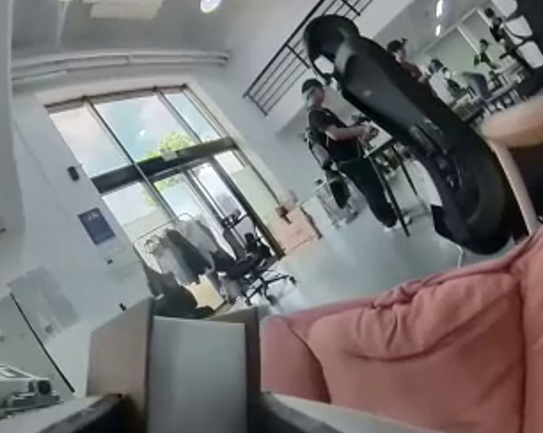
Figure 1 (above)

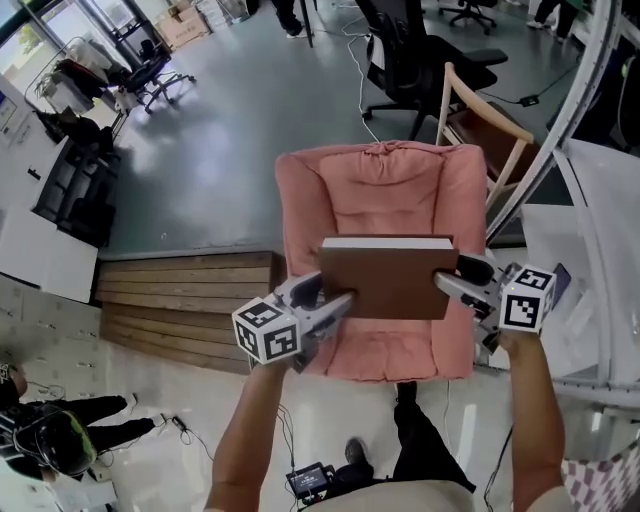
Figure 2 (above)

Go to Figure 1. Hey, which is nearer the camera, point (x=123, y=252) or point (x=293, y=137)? point (x=123, y=252)
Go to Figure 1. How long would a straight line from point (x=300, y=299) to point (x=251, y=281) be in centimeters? around 115 centimetres
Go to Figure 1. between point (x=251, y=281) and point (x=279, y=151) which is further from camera point (x=279, y=151)
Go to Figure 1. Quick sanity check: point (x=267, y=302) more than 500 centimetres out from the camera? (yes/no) no
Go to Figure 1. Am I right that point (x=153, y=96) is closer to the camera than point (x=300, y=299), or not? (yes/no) no
